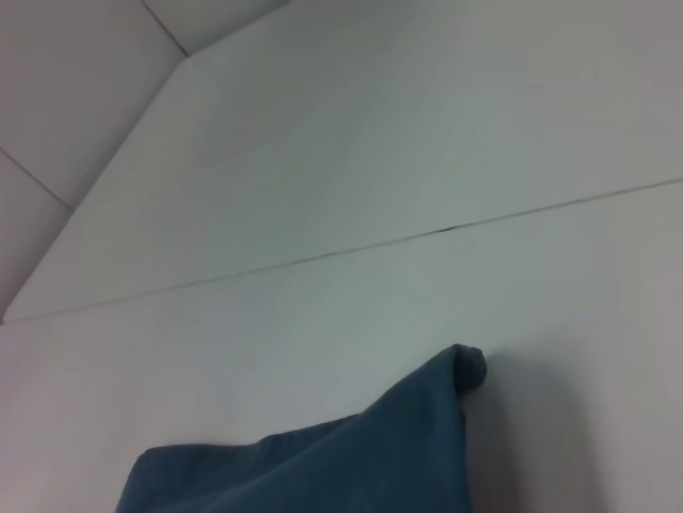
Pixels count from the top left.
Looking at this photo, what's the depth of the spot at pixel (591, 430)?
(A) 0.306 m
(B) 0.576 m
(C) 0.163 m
A
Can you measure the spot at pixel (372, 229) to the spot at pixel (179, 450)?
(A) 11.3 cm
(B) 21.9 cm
B
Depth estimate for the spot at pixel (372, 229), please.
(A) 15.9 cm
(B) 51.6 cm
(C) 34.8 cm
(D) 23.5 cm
B
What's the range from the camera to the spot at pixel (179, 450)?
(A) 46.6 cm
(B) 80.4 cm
A
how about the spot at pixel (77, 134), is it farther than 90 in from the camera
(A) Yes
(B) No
B
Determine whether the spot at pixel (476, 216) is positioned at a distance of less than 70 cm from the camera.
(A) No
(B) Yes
B
